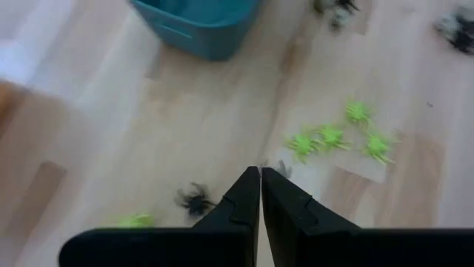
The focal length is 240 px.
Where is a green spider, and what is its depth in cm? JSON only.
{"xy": [331, 133], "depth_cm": 19.8}
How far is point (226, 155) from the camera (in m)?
0.194
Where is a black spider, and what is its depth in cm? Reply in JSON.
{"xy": [195, 201], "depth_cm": 18.4}
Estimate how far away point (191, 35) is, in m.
0.170
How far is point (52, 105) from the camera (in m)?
0.204
